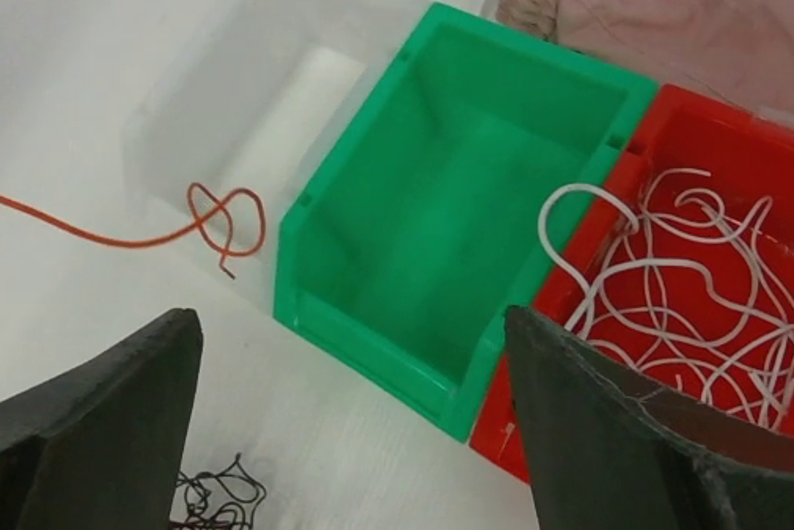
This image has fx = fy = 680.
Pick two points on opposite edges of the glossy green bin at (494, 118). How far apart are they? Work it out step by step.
Physical size ≈ 18.3 cm
Edge pixels: (354, 366), (533, 38)
Size in the image = √((533 − 354)² + (366 − 38)²) = 374 px
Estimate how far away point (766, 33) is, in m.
0.320
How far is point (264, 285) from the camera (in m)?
0.408
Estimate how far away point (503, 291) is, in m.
0.361
